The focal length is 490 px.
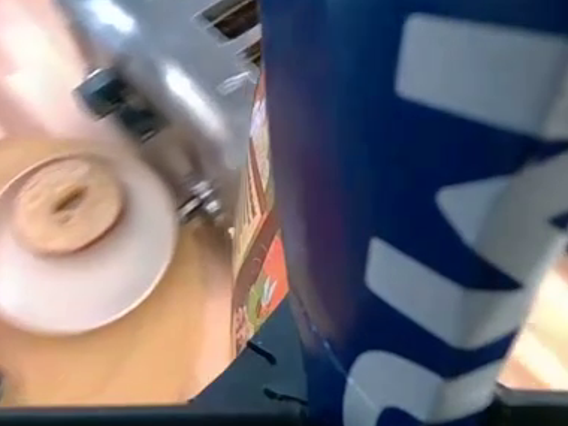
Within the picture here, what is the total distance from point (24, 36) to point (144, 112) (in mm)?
335

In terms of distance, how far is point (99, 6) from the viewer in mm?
370

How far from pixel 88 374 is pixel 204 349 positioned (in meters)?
0.10

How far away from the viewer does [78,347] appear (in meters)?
0.44

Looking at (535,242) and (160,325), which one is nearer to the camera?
(535,242)

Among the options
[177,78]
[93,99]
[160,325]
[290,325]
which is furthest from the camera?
[160,325]

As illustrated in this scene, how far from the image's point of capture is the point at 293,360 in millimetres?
69

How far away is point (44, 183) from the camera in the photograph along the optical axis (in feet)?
1.57

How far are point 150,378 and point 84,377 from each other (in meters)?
0.06

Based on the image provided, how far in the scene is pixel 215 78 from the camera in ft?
1.11

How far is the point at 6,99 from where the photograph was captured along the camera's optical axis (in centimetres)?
55.8

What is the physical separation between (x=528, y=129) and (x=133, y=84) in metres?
0.36

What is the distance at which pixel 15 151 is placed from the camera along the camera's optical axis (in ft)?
1.72

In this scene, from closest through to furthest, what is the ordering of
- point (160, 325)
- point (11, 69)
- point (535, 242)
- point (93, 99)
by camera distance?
point (535, 242) → point (93, 99) → point (160, 325) → point (11, 69)

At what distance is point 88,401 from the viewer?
1.366 feet

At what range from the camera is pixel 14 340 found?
1.430 ft

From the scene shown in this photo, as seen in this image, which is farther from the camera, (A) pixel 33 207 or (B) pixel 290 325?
(A) pixel 33 207

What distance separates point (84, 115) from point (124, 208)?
0.14 m

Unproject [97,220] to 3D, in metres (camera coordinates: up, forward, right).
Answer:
(-0.007, 0.467, -0.180)

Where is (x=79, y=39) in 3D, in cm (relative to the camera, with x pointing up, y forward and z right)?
(15.2, 42.5, -17.9)

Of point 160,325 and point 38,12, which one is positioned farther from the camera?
point 38,12

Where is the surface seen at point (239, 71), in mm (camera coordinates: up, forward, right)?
(99, 341, -31)

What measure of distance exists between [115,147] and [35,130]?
0.316ft
